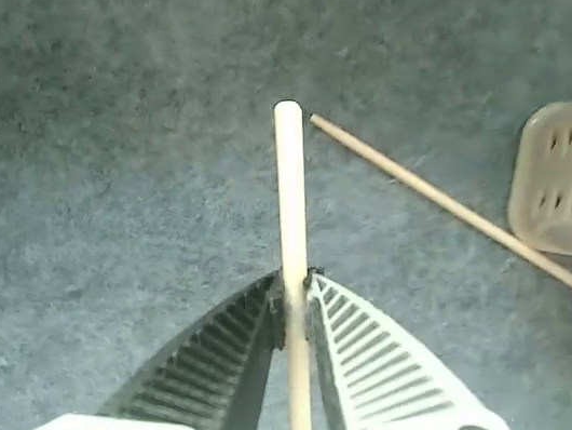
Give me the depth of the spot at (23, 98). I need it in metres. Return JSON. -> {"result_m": 0.274}
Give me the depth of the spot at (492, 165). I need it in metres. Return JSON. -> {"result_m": 0.248}
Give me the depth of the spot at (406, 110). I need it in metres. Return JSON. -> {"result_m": 0.252}
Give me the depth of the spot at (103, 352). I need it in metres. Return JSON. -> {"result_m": 0.272}
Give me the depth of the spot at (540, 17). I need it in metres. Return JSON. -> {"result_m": 0.243}
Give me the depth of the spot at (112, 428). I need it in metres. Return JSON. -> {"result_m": 0.077}
